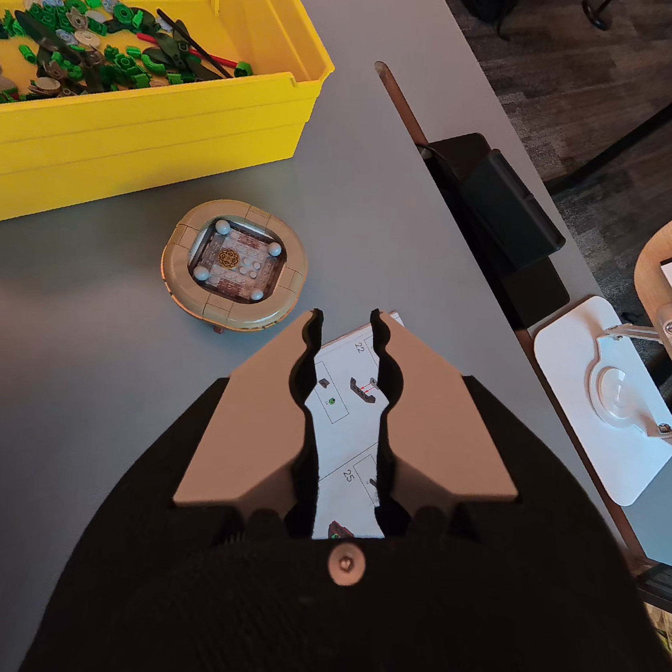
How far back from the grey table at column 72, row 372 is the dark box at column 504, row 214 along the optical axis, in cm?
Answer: Depth difference is 11.3 centimetres.
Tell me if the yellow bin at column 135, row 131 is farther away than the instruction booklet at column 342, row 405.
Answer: nope
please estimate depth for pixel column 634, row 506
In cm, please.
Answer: I'd say 35.9 centimetres.
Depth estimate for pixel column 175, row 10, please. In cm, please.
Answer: Roughly 33.0 centimetres.
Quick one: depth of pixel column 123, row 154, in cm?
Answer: 23.5 centimetres from the camera.
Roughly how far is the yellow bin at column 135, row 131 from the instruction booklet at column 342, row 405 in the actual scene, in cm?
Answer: It's about 25.0 centimetres.
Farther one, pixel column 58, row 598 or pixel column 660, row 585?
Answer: Pixel column 660, row 585 is deeper.
